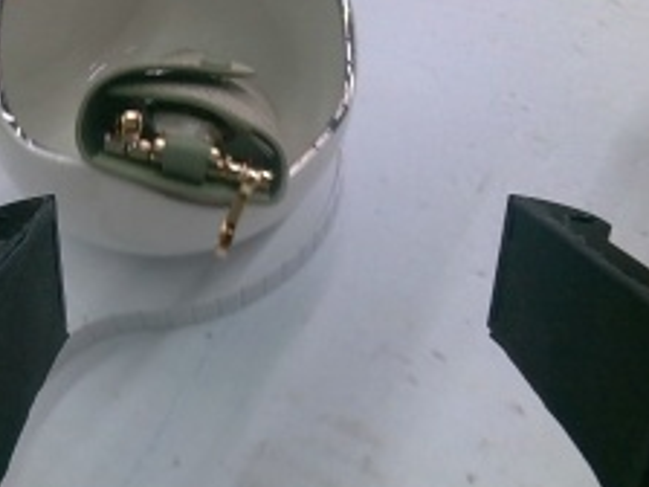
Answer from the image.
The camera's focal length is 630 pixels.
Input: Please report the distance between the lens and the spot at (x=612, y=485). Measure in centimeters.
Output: The spot at (x=612, y=485) sits about 8.7 centimeters away.
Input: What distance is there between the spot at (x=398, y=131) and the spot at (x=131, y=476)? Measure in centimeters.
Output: Roughly 19.4 centimeters.
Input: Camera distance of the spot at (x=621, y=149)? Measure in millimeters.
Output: That's 313 millimeters.
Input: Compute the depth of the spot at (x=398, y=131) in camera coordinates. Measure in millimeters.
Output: The camera is 309 millimeters from the spot at (x=398, y=131).
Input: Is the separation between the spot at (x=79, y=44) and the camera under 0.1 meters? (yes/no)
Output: No.
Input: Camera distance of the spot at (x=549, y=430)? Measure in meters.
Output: Roughly 0.237 meters from the viewpoint.
